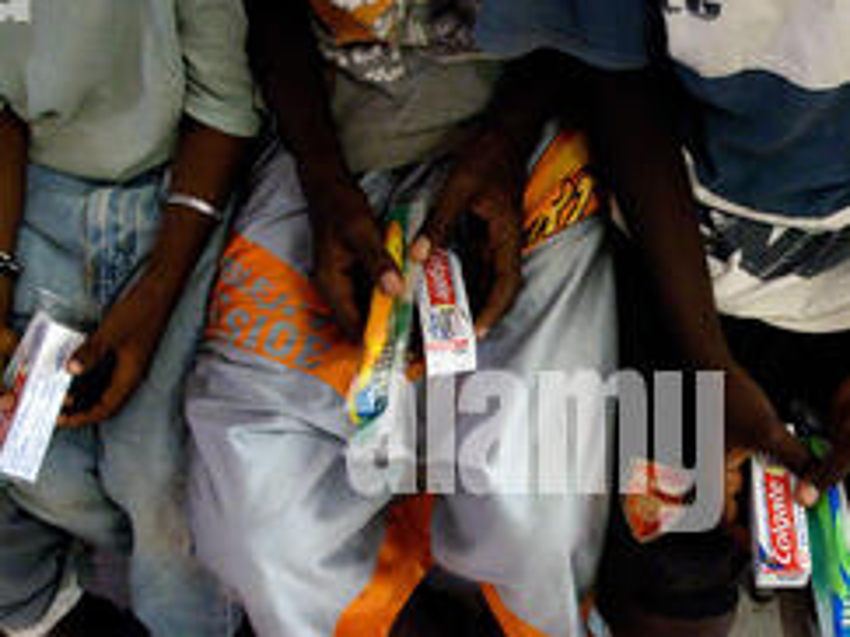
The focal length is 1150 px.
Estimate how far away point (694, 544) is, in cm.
90.1
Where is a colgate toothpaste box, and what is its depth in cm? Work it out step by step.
Pixel: (778, 526)
Edge pixels: (767, 460), (788, 586)
Size in pixels = sqrt((788 - 767)**2 + (586 - 460)**2) = 128 px
Physical size ~ 9.0 cm
Depth = focal length * physical size / size in pixels = 1150 * 9.0 / 128 = 80.9 cm
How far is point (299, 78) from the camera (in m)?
0.871
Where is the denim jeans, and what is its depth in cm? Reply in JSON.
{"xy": [145, 432], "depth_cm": 88.7}
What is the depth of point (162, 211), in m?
0.921
